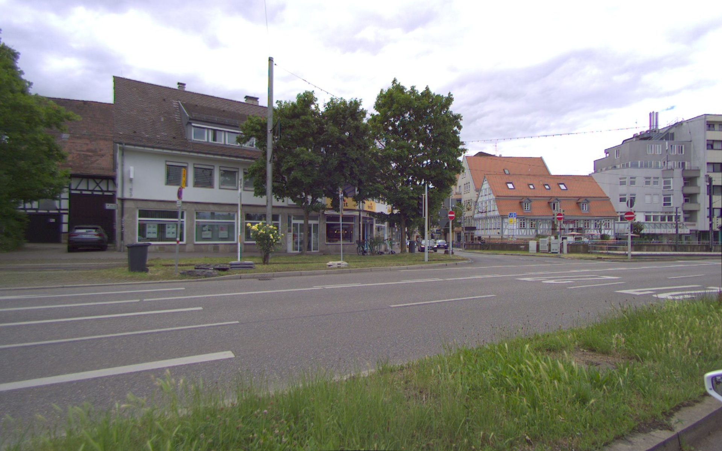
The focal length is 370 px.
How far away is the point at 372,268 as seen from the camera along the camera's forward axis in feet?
48.2

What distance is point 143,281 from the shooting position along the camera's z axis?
10421 mm

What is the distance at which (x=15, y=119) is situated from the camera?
19.0m

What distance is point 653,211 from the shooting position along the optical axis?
65.6 metres

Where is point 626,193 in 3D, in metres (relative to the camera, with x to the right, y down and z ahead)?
(46.30, -5.89, 65.32)

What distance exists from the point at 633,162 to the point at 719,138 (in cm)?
1301

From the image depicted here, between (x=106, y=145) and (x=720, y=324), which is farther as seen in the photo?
(x=106, y=145)

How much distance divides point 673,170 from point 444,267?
240ft

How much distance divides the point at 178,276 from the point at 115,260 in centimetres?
884

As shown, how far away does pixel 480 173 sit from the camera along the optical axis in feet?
236

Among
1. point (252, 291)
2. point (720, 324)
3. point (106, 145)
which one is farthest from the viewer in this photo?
point (106, 145)

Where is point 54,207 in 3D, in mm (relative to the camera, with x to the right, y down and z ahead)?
(-27590, -1777, 33037)

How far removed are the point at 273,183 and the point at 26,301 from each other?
17.9 metres

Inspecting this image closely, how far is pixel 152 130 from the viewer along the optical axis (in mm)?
23757

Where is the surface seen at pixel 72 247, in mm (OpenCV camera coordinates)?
(-17849, 1139, 22722)

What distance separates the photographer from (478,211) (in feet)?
210

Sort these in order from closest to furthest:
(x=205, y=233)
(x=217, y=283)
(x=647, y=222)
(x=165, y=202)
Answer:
1. (x=217, y=283)
2. (x=165, y=202)
3. (x=205, y=233)
4. (x=647, y=222)

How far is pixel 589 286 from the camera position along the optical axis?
33.2ft

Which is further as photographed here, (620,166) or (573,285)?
(620,166)

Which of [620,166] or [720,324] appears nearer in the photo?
[720,324]

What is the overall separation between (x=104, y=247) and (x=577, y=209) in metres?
59.6

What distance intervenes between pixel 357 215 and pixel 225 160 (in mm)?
11585

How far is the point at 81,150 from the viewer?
34377 millimetres
